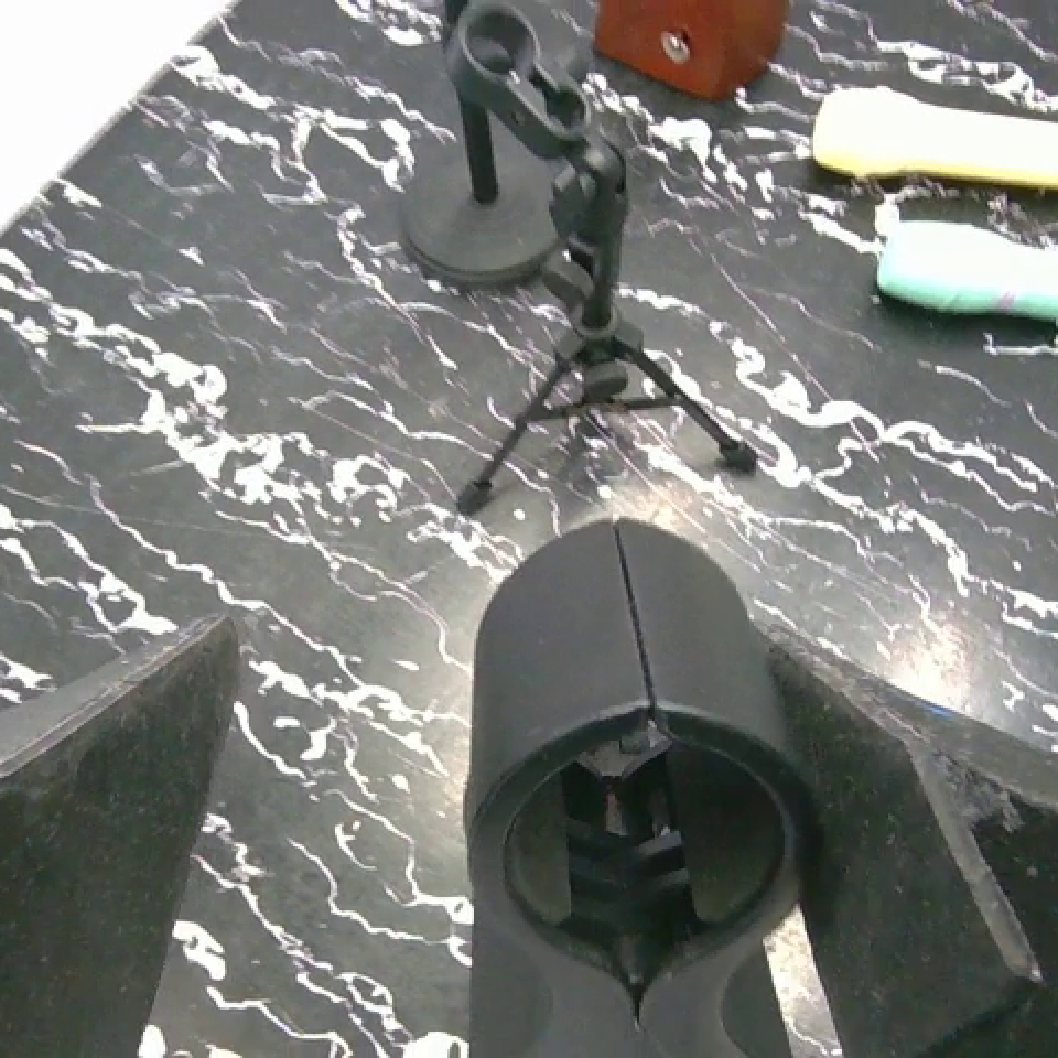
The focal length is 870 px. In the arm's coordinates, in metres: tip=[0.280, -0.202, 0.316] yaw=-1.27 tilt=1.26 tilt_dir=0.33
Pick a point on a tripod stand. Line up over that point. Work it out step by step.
Tripod stand: at (494, 49)
Spot straight below the gripper: (488, 641)
Offset right in the image ≈ -0.007 m
Offset up in the image ≈ 0.238 m
Image right, in the arm's axes = (cos(yaw), sin(yaw)) = (cos(-1.27), sin(-1.27)) = (0.296, -0.955)
Image up, in the arm's axes = (-sin(yaw), cos(yaw)) = (0.955, 0.296)
Move = offset right · image right + offset up · image up = -0.007 · (0.296, -0.955) + 0.238 · (0.955, 0.296) = (0.225, 0.077) m
Target = tip + move = (0.280, -0.202) + (0.225, 0.077) = (0.505, -0.125) m
Distance to move = √(0.225² + 0.077²) = 0.238 m
Lined up before moving (within 0.02 m)? 0.238 ≥ 0.02, so no
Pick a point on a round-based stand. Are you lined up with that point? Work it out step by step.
Round-based stand: at (468, 243)
Spot straight below the gripper: (488, 641)
Offset right in the image ≈ -0.038 m
Offset up in the image ≈ 0.325 m
Image right, in the arm's axes = (cos(yaw), sin(yaw)) = (cos(-1.27), sin(-1.27)) = (0.296, -0.955)
Image up, in the arm's axes = (-sin(yaw), cos(yaw)) = (0.955, 0.296)
Move = offset right · image right + offset up · image up = -0.038 · (0.296, -0.955) + 0.325 · (0.955, 0.296) = (0.299, 0.132) m
Target = tip + move = (0.280, -0.202) + (0.299, 0.132) = (0.579, -0.070) m
Distance to move = √(0.299² + 0.132²) = 0.327 m
Lined up (within 0.02 m)? 0.327 ≥ 0.02, so no
